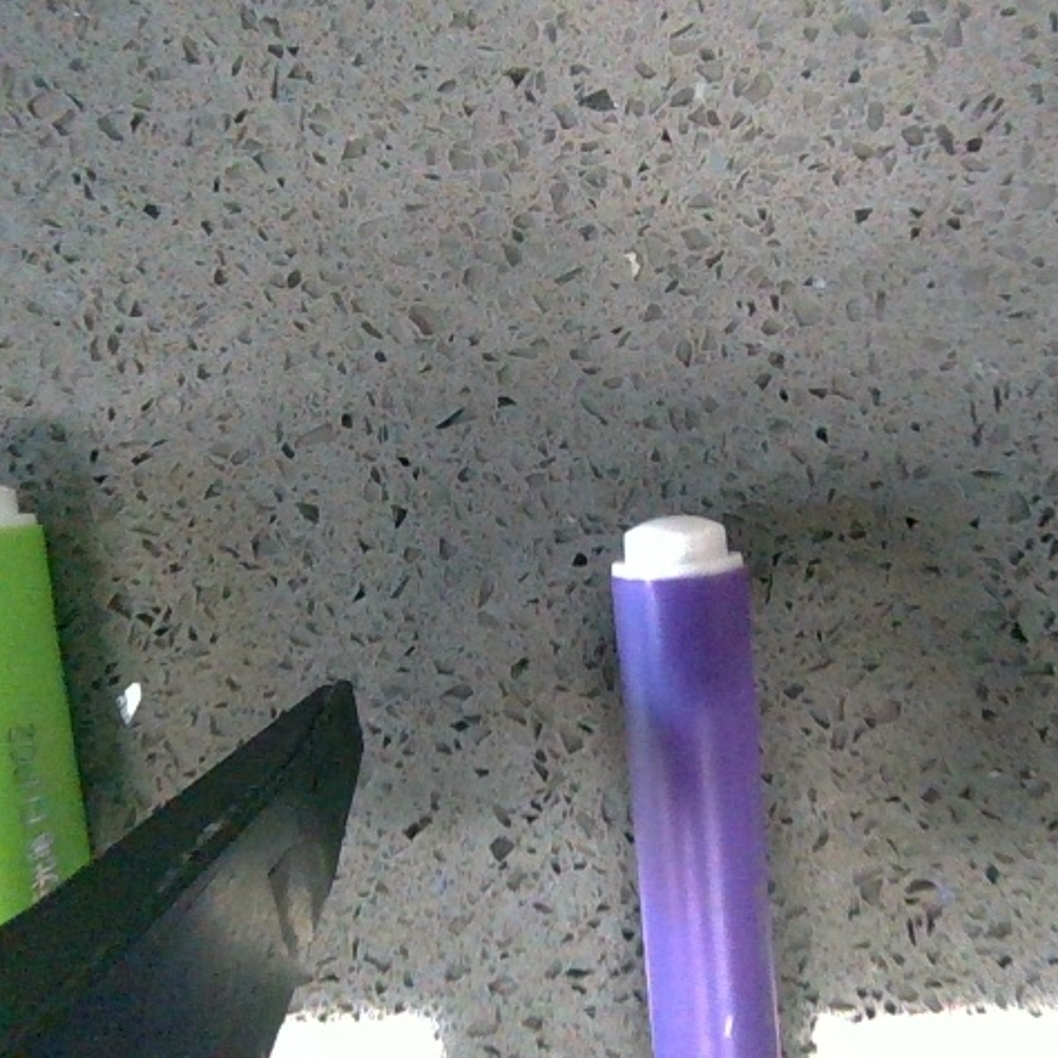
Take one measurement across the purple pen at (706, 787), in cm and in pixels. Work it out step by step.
Physical span: about 1.5 cm
Endpoints: (633, 793), (760, 784)
Span in pixels = sqrt((760 - 633)^2 + (793 - 784)^2) = 127 px
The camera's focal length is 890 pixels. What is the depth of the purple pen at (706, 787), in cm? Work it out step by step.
Depth = focal length * physical span / span in pixels = 890 * 1.5 / 127 = 10.5 cm
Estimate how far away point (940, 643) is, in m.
0.11
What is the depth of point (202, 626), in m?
0.11
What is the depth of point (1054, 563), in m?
0.11
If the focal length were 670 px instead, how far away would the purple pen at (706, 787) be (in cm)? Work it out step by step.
Depth = focal length * physical span / span in pixels = 670 * 1.5 / 127 = 7.9 cm
